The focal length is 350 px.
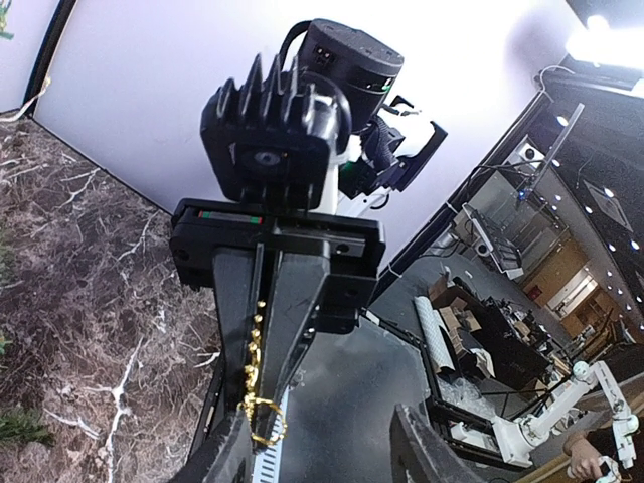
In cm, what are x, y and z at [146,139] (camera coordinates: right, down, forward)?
(-37.7, -23.3, 69.4)

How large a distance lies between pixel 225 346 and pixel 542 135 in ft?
2.50

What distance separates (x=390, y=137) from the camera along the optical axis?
0.923 feet

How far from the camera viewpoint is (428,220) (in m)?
0.76

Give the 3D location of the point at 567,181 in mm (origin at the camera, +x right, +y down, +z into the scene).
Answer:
(3780, -911, 4138)

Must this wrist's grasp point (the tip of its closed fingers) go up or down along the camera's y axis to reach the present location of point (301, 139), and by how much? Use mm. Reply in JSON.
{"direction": "up", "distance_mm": 79}

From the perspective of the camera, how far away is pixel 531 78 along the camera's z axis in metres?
0.59

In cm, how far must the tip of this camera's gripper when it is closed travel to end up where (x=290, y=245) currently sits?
7.6

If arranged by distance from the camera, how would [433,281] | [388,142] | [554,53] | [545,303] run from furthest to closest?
[545,303]
[433,281]
[554,53]
[388,142]

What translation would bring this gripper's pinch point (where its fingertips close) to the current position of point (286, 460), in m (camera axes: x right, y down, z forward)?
(-0.041, 0.257, 0.334)

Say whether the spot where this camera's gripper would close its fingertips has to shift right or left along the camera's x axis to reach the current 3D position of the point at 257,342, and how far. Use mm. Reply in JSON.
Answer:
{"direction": "left", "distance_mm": 23}

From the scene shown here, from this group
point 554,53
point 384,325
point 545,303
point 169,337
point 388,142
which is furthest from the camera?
point 545,303

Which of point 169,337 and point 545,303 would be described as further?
point 545,303

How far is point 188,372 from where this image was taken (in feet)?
1.47

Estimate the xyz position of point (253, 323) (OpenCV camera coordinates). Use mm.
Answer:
(-23, 31, 129)

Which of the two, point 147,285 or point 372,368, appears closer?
point 147,285

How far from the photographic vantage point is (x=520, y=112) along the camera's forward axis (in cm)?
62.9

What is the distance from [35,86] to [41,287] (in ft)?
1.97

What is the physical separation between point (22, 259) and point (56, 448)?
278 millimetres

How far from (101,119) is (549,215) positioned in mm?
5583

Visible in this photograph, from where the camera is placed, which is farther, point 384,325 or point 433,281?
point 433,281

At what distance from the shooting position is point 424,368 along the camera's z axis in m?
0.87

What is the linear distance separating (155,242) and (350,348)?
1.535 feet

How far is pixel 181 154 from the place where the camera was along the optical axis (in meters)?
0.71

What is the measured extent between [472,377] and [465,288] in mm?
1052

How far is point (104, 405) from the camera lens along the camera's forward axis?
32.9 centimetres

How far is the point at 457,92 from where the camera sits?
2.049 feet
